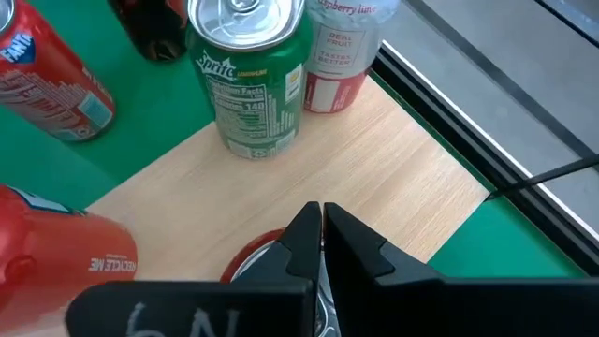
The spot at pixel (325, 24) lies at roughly 16.6 centimeters from the camera.
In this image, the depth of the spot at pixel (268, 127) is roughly 18.7 centimeters.
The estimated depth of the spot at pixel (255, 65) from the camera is 13.8 centimeters.
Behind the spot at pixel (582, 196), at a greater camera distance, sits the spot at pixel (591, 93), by 22.3 centimeters.
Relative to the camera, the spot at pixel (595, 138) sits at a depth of 133.1 centimeters.
